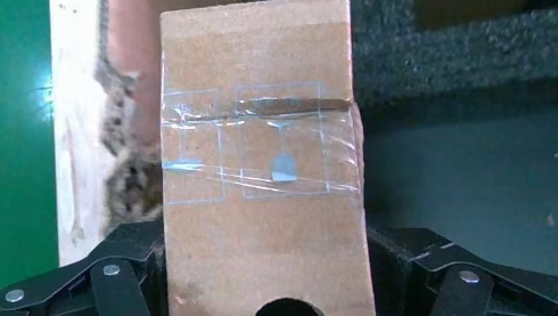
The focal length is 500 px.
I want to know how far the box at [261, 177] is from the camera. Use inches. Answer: 5.3
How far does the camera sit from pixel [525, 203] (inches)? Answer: 14.9
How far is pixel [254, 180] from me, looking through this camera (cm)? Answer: 13.6
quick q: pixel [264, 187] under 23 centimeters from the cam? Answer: yes
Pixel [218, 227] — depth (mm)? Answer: 133
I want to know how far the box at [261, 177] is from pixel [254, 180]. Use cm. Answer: 0.2
